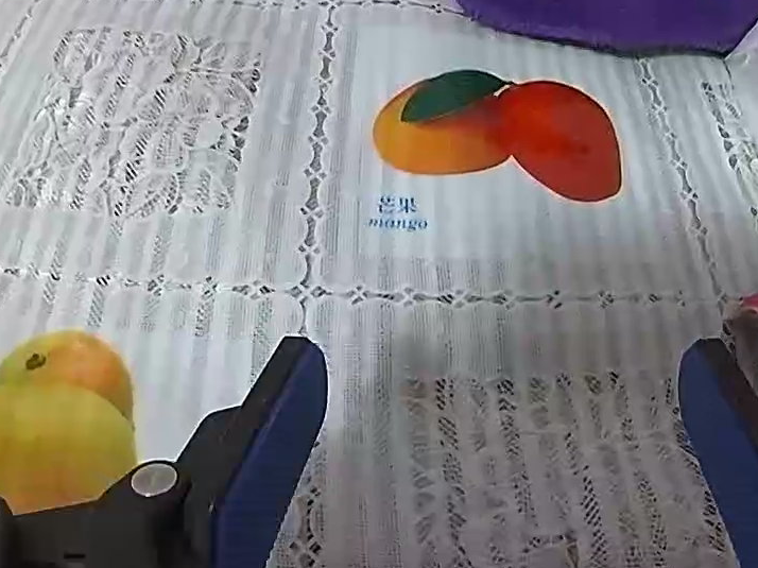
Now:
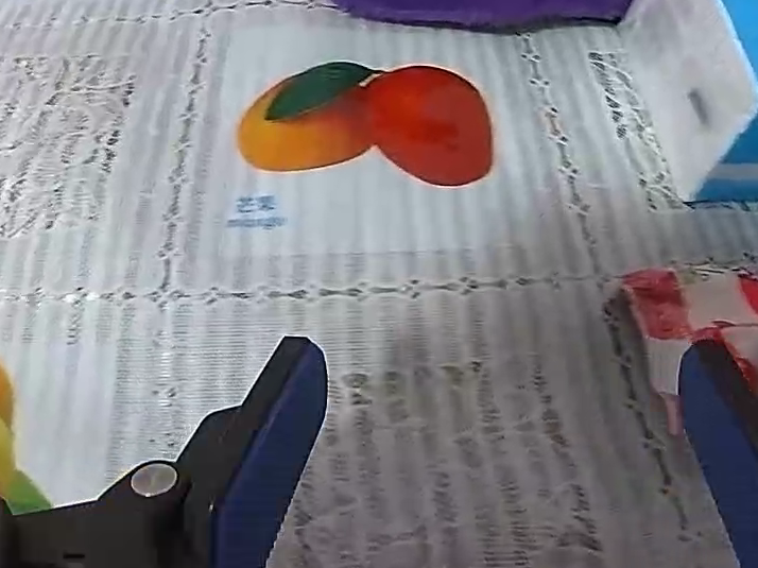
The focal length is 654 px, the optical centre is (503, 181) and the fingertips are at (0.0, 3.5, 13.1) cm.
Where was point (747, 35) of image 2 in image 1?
out of view
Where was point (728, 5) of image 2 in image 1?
out of view
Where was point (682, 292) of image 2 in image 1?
out of view
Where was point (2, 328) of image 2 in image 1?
[118, 313]
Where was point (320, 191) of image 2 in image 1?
[460, 197]
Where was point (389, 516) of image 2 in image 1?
[537, 519]
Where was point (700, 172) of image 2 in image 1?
out of view
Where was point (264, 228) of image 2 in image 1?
[407, 230]
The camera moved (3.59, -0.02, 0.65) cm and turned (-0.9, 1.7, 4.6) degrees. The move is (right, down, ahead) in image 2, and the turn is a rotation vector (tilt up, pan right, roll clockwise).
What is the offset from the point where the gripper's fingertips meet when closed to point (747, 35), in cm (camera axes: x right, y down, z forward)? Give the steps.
Same point in image 1: out of view, so can't triangulate
Estimated depth ≈ 18.3 cm
Right of the camera ≈ 7.3 cm
Down from the camera ≈ -4.4 cm
From the fingertips = (right, down, depth) - fingertips = (7.3, -4.4, 18.3) - (0.0, 3.5, 13.1) = (7.3, -7.9, 5.2) cm
If I closed now, would that point be between the fingertips? no
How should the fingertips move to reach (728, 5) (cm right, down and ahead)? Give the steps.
Same point in image 1: out of view, so can't triangulate
Estimated depth ≈ 19.0 cm
Right of the camera ≈ 7.0 cm
Down from the camera ≈ -5.5 cm
From the fingertips = (right, down, depth) - fingertips = (7.0, -5.5, 19.0) - (0.0, 3.5, 13.1) = (7.0, -9.0, 5.9) cm
If I closed now, would that point be between the fingertips? no
